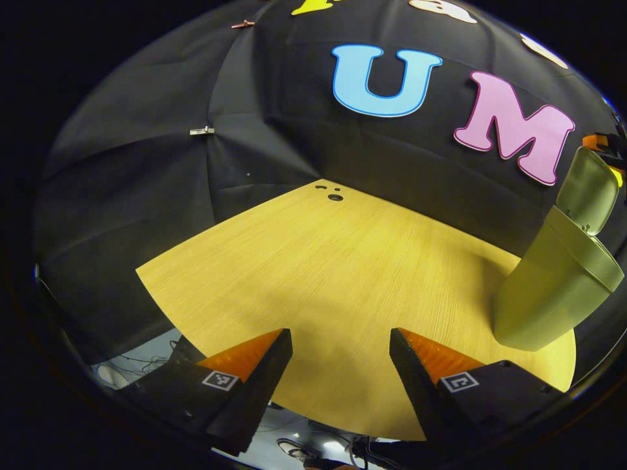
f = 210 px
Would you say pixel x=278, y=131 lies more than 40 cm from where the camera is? Yes
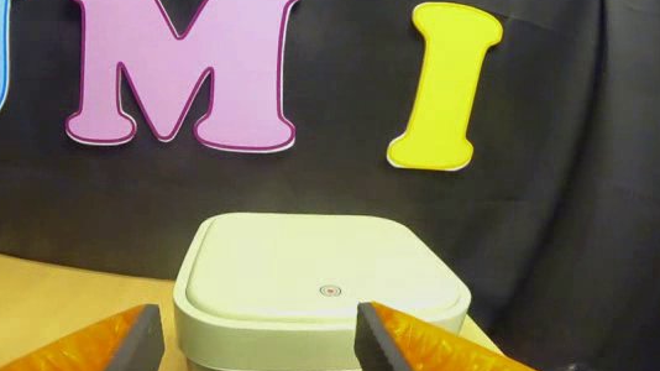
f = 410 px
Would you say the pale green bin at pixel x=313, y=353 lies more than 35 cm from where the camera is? No
